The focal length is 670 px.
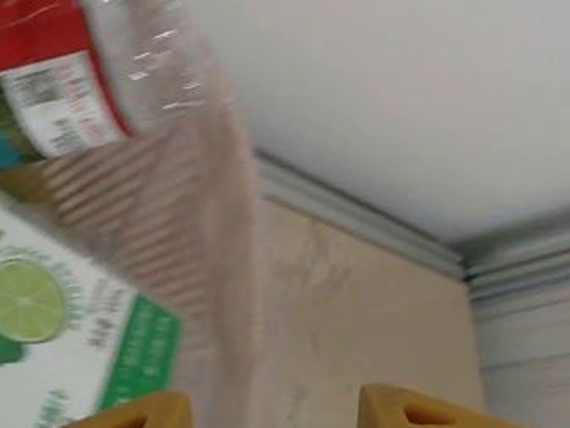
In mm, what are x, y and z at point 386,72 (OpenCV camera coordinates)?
(104, -146, 681)

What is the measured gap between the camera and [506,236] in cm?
103.5

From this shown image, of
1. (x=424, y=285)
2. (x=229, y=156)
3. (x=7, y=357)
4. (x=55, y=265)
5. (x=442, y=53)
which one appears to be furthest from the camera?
(x=424, y=285)

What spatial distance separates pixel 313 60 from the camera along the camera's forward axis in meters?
0.660

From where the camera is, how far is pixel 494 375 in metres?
0.995

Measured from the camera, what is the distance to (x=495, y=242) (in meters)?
1.041

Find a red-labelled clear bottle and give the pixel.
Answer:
(9, 48)

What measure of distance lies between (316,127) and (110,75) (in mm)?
607

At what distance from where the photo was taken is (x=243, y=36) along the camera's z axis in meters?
0.625

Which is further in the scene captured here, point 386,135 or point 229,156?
point 386,135

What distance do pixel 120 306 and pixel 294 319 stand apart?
1.676ft

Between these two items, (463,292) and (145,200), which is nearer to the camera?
(145,200)

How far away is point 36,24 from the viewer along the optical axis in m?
0.166

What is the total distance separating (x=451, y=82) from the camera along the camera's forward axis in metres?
0.699

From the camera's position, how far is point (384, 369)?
0.777m

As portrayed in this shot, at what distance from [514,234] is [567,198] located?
0.343 feet

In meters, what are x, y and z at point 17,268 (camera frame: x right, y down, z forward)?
(-0.068, 0.014, 0.167)
